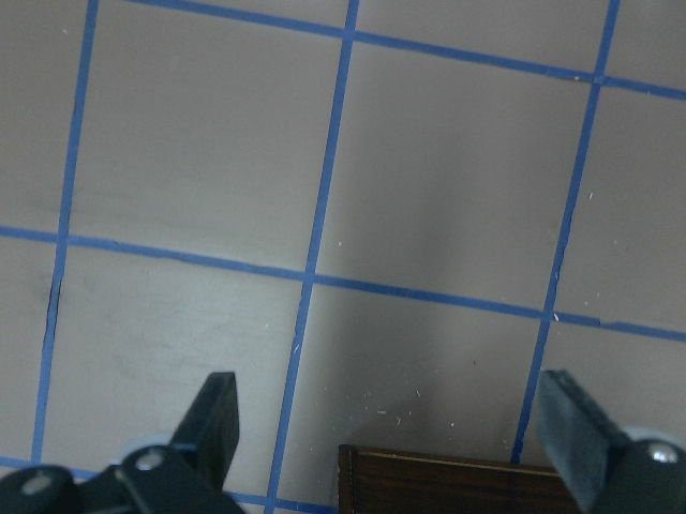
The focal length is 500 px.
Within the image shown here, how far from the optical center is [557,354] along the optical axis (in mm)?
503

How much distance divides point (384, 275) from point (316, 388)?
0.131m

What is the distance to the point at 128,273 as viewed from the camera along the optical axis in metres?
0.486

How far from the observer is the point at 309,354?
0.497 meters

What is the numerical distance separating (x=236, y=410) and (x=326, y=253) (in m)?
0.349

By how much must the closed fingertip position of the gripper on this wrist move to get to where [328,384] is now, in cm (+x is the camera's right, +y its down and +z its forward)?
(-3.5, 9.0, 34.1)

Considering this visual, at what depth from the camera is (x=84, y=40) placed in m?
0.466

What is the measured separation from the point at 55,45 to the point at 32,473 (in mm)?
493

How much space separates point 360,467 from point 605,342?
27.3 cm

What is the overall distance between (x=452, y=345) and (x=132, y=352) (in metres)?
0.317

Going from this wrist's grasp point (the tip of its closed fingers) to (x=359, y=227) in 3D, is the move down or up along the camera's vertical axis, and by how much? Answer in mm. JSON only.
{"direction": "up", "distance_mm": 66}

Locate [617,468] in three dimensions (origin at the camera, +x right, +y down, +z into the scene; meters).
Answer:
(0.050, 0.040, 0.094)

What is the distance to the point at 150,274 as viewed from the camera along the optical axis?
0.486 metres

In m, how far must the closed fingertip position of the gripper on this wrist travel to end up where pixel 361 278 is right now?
0.333

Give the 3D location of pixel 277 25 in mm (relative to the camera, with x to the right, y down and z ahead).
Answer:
(-70, -217, 469)

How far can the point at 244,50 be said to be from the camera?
47.1 centimetres

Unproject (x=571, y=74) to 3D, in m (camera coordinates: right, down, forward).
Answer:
(0.211, -0.174, 0.479)

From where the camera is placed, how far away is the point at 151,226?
0.482m

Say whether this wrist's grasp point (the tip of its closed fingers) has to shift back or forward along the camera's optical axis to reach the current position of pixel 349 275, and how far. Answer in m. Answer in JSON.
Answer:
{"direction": "forward", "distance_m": 0.332}

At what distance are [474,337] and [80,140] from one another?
42.5 cm

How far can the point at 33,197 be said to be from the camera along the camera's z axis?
1.565ft

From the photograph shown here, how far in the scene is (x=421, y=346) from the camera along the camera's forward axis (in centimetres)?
49.9
